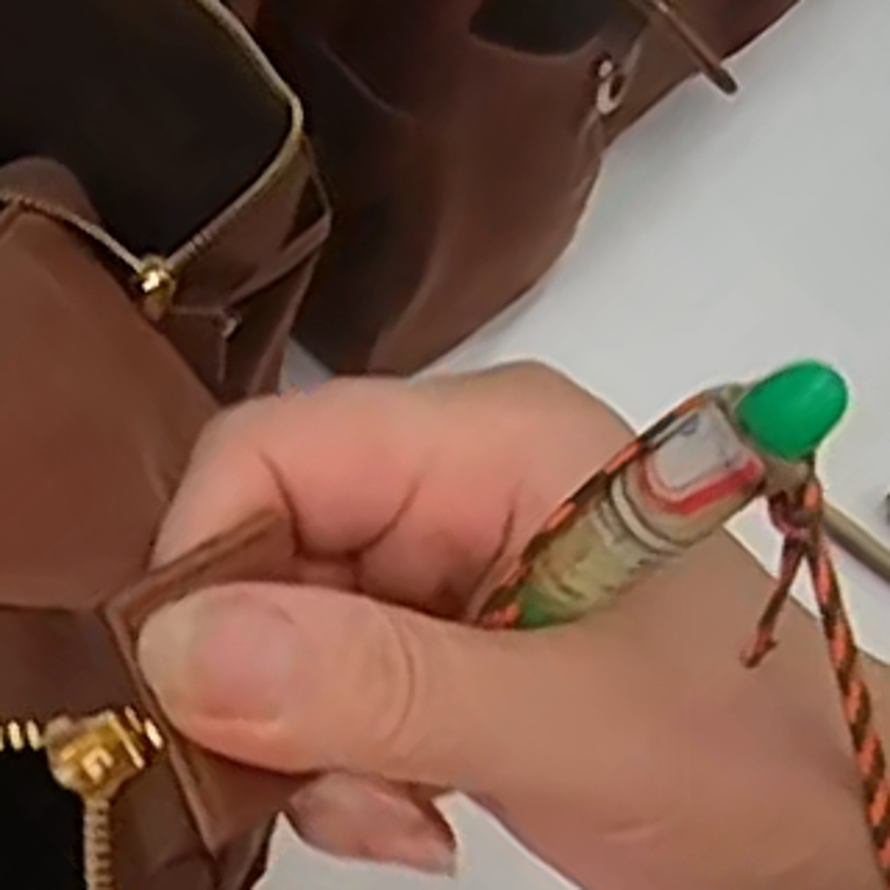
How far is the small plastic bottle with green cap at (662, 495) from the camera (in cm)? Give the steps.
Edges: (516, 596), (849, 389)
Physical span ≈ 4.5 cm
Span in pixels = √((849 - 516)² + (596 - 389)²) = 392 px
Focal length ≈ 1640 px
Distance from the camera = focal length × physical span / span in pixels = 1640 × 4.5 / 392 = 18.8 cm
